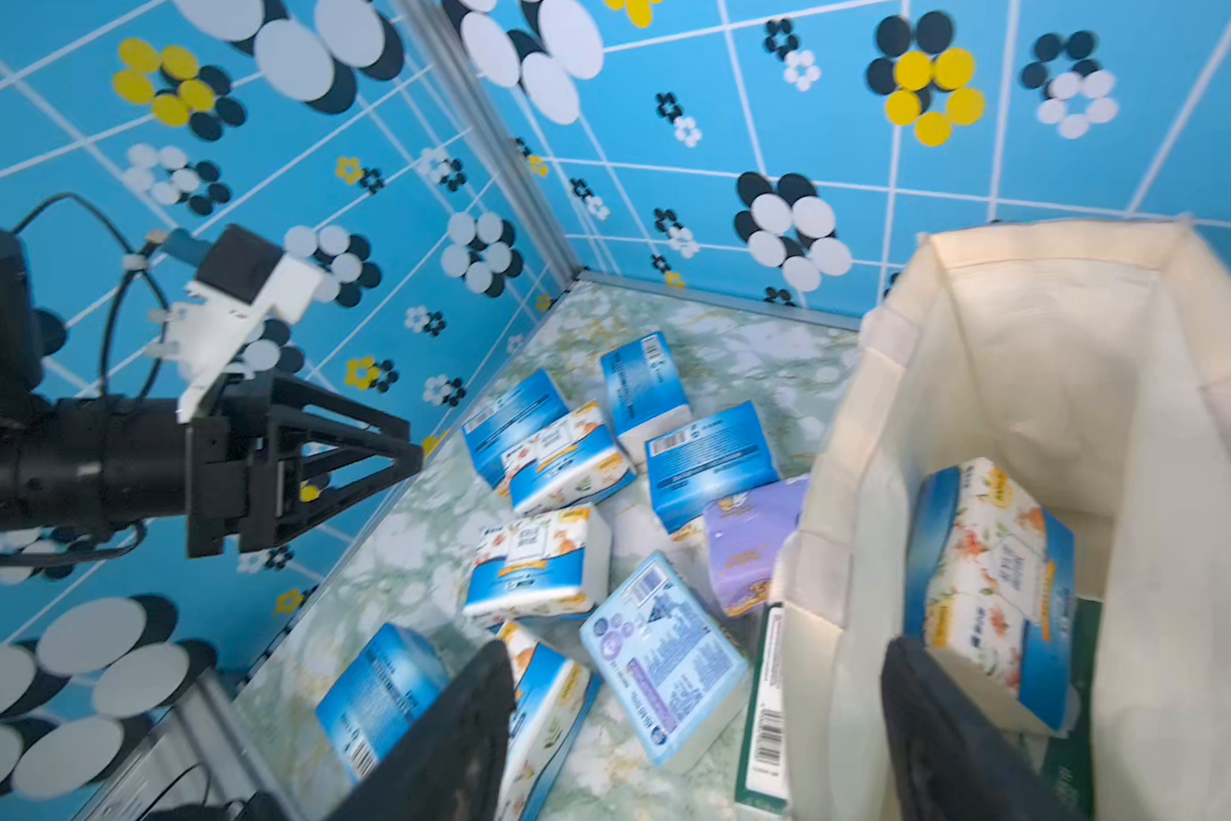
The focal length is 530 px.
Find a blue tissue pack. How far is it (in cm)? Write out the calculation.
Position in the image: (710, 461)
Edge pixels: (651, 491), (766, 441)
Size in pixels = √((766 - 651)² + (491 - 441)²) = 125 px
Actual size ≈ 12.9 cm
Depth = focal length × actual size / size in pixels = 530 × 12.9 / 125 = 54.7 cm
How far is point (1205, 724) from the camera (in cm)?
20.9
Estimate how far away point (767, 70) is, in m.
0.541
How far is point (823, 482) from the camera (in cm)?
29.5
